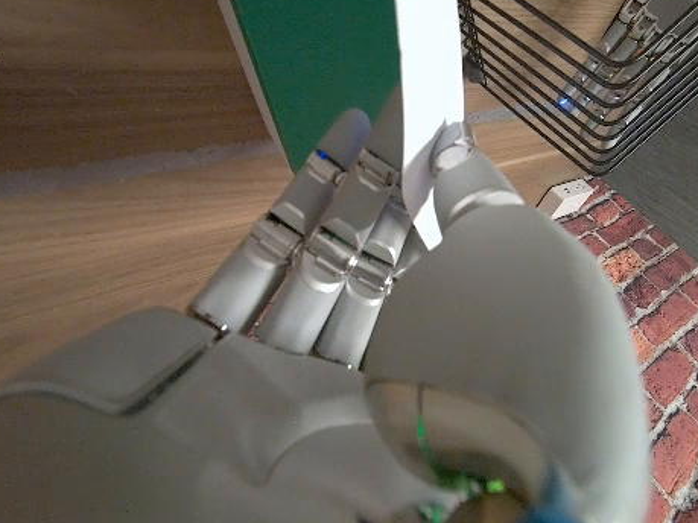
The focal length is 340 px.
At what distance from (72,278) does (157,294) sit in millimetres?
82

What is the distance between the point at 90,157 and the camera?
0.297 metres

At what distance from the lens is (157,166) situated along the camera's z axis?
32.7 cm

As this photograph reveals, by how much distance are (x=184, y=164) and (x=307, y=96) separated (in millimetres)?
150

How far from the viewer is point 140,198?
1.114 ft

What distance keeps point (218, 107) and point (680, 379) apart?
0.868m

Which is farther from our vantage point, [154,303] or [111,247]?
[154,303]

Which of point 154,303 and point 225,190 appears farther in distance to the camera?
point 154,303

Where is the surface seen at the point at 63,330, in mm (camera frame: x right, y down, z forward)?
(-308, 70, 393)

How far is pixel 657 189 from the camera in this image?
60.17 inches

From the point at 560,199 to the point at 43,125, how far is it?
0.888 m

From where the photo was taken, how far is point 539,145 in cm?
64.6

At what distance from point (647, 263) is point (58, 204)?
1.085 meters

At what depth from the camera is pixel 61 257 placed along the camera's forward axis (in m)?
0.340

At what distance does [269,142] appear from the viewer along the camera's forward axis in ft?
1.199

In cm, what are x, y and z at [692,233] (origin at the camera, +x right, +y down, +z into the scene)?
(159.6, -12.1, 146.3)

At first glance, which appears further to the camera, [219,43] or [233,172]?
[233,172]

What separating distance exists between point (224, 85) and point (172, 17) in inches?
2.16

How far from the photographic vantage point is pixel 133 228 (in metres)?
0.355

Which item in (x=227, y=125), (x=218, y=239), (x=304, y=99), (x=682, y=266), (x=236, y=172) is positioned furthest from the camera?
(x=682, y=266)

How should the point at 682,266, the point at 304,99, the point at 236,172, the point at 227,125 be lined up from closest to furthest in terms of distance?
the point at 304,99
the point at 227,125
the point at 236,172
the point at 682,266

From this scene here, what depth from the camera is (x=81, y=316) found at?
0.394 metres

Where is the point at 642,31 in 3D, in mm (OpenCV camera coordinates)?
(329, -238, 365)
